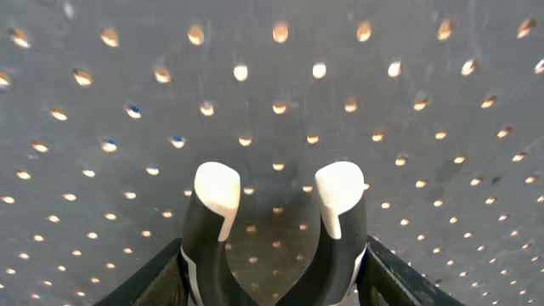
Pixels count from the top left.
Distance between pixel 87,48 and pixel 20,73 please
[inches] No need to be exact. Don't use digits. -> One inch.
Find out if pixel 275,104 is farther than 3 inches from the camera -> Yes.
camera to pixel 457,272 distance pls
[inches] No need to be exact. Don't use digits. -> Six inches.
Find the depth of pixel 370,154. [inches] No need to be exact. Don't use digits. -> Five inches.
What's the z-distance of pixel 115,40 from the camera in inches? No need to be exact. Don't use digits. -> Four inches.
